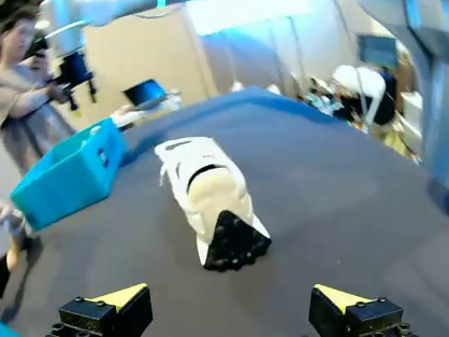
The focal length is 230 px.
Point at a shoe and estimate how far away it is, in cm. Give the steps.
Location: (209, 194)
Edges: (184, 213), (246, 183)
Size in the image = √((246 - 184)² + (213 - 183)²) = 69 px
True size ≈ 7.4 cm
Depth = focal length · true size / size in the image = 230 · 7.4 / 69 = 24.7 cm
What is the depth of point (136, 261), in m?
0.318
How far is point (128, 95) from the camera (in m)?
1.714
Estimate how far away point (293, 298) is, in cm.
22.3
